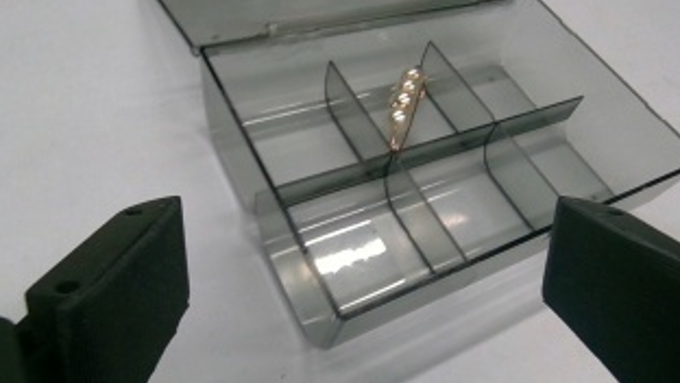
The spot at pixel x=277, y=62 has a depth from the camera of 21.5 cm.
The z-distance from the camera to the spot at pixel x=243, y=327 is 17.1 cm.
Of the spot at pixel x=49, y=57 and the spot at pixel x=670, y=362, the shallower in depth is the spot at pixel x=670, y=362.
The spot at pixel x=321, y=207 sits 20.5 cm from the camera.
